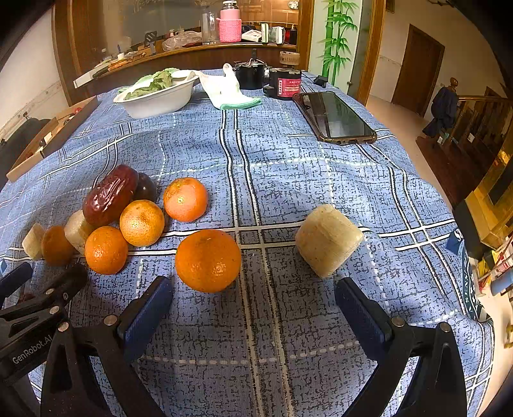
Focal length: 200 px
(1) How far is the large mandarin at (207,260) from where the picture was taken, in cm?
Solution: Estimated at 9.3 centimeters.
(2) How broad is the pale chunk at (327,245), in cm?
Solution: Just about 3.4 centimeters.
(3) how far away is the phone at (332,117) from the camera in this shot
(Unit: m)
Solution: The depth is 0.225 meters.
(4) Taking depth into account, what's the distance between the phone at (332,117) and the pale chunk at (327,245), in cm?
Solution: Looks like 21.0 centimeters.
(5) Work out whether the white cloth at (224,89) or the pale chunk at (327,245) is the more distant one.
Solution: The white cloth is deeper.
